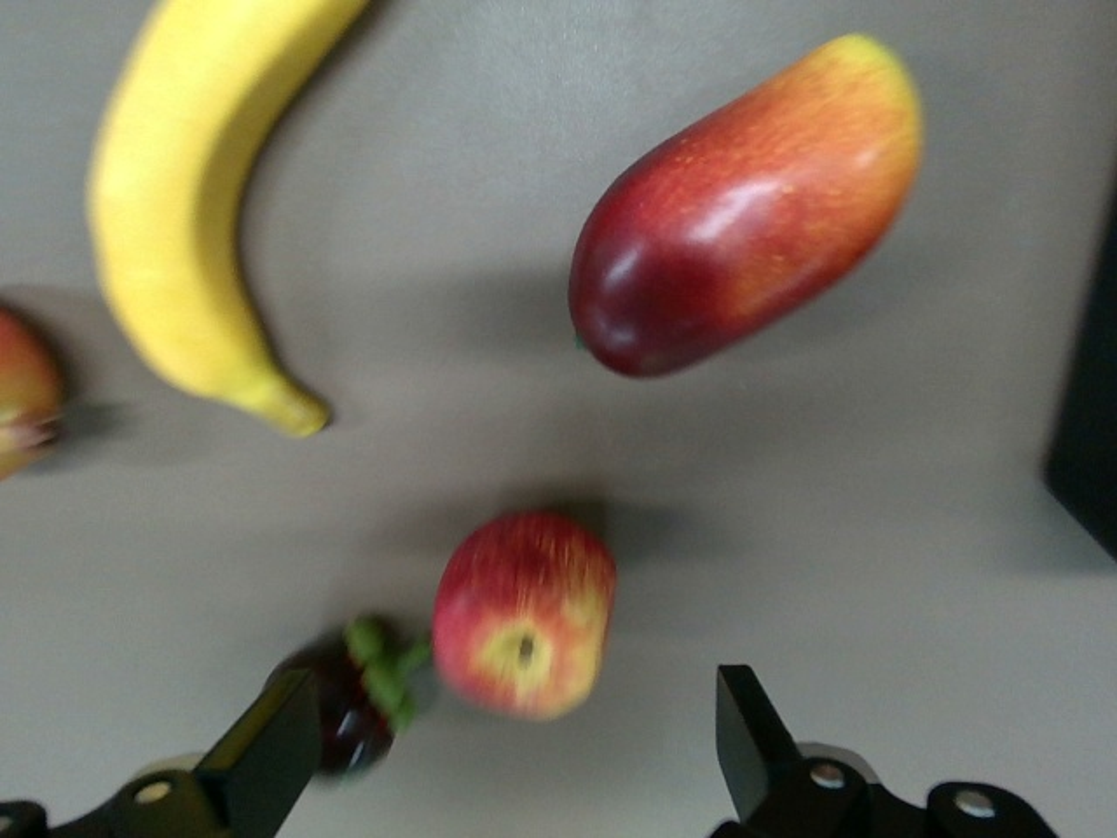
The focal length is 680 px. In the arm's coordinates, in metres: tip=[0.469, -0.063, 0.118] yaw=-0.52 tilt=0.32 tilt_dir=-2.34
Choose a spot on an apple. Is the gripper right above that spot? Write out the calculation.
Apple: pixel (524, 611)
Where the gripper would land: (562, 460)
Gap right in the image ≈ -0.008 m
Gap up in the image ≈ -0.028 m
Image right, in the arm's axes = (cos(yaw), sin(yaw)) = (cos(-0.52), sin(-0.52)) = (0.868, -0.497)
Image up, in the arm's axes = (-sin(yaw), cos(yaw)) = (0.497, 0.868)
Move = gap right * image right + gap up * image up = -0.008 * (0.868, -0.497) + (-0.028) * (0.497, 0.868) = (-0.021, -0.020) m
Goal = tip + move = (0.469, -0.063) + (-0.021, -0.020) = (0.448, -0.083) m
Distance to move = sqrt((-0.021)^2 + (-0.020)^2) = 0.029 m
Lined up (within 0.02 m)? 0.029 >= 0.02, so no
